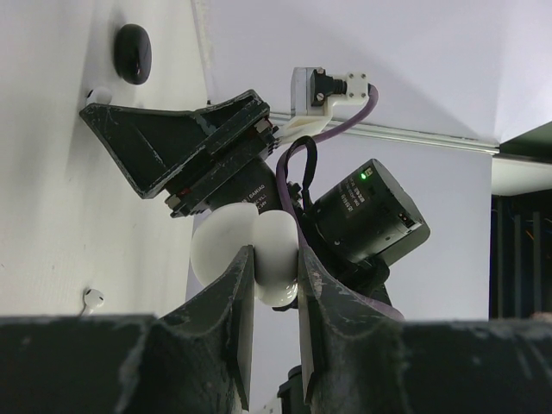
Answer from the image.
Give me the range from the camera to pixel x=295, y=332. In metres, please.
roughly 0.950 m
Pixel x=128, y=113 or pixel x=264, y=29, which one's closer?
pixel x=128, y=113
Pixel x=265, y=166 and pixel x=134, y=185: which one is nearer to the camera?
pixel x=134, y=185
How far away does pixel x=436, y=61 sit from the point where this was shot? In metres, please.
roughly 0.708 m
What's the range from the camera to pixel x=261, y=383? In metres, please.
roughly 0.926 m
